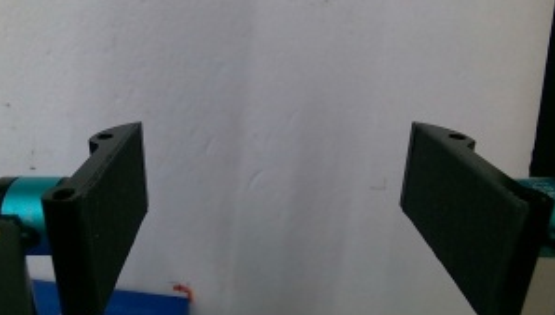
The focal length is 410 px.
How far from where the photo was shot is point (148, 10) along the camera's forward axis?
0.171m

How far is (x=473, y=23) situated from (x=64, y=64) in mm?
179

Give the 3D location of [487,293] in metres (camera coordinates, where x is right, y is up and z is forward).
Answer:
(0.040, -0.026, 0.082)

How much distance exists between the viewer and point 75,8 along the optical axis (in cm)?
17.1

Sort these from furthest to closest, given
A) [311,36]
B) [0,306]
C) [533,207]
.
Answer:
1. [311,36]
2. [533,207]
3. [0,306]

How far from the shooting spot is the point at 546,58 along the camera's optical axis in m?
0.174

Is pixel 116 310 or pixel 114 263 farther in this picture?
pixel 116 310

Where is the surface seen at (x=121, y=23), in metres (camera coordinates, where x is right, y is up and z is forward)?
(-0.069, 0.060, 0.172)

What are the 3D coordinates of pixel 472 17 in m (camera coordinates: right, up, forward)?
(0.079, 0.057, 0.171)

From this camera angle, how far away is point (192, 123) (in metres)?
0.179

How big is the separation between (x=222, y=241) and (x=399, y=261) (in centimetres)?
8.0

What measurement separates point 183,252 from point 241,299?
3.5cm

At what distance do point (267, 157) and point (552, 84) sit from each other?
0.126 m

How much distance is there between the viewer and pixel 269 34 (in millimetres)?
172

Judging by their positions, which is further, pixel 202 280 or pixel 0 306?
pixel 202 280

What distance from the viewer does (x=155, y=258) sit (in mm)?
189

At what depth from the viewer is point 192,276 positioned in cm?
19.0

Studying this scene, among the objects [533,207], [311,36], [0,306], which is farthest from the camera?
[311,36]

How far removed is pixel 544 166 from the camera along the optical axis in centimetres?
18.9

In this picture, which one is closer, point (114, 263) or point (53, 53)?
point (114, 263)

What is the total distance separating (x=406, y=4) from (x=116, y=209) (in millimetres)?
143

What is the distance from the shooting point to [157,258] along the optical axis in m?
0.189

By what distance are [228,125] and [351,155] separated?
0.182 ft
